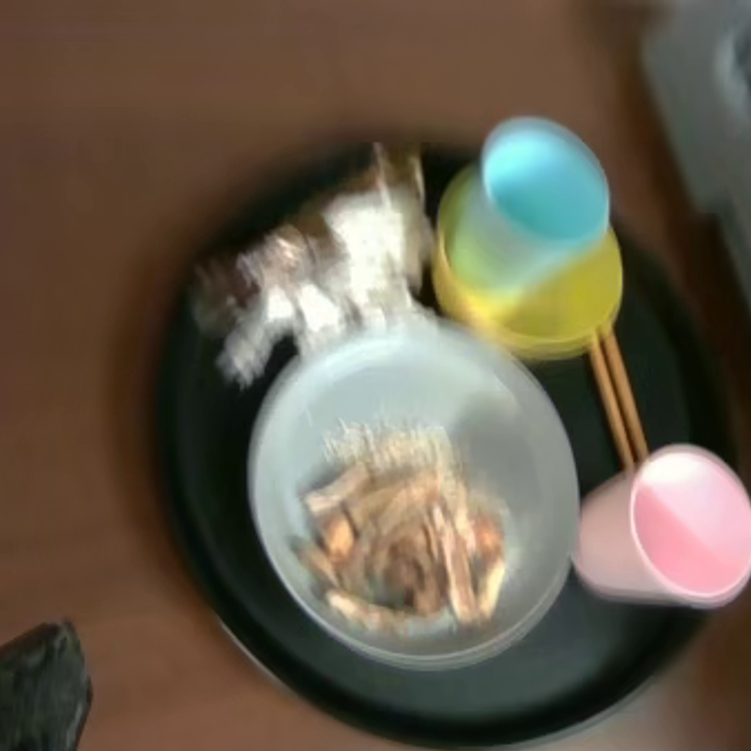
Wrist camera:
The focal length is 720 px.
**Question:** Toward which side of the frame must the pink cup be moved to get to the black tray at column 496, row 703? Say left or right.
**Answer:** left

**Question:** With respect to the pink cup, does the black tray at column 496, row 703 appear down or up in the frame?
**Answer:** down

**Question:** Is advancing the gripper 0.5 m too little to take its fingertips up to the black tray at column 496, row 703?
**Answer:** no

